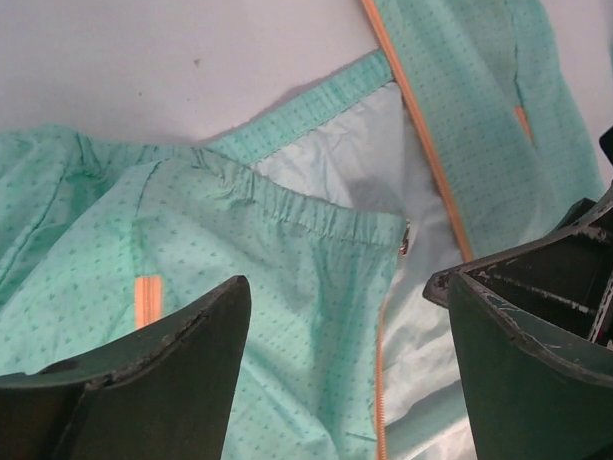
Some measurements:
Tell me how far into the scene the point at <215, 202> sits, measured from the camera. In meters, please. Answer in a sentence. The depth of the point at <215, 202> is 0.24 meters.
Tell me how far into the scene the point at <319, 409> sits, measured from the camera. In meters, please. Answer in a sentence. The depth of the point at <319, 409> is 0.24 meters.
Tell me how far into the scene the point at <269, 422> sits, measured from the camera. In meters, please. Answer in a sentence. The depth of the point at <269, 422> is 0.21 meters.
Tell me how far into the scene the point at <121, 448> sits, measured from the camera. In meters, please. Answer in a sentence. The depth of the point at <121, 448> is 0.07 meters.
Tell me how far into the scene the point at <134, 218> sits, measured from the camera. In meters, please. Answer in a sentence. The depth of the point at <134, 218> is 0.22 meters.
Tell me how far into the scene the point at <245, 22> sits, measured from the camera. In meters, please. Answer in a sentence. The depth of the point at <245, 22> is 0.26 meters.
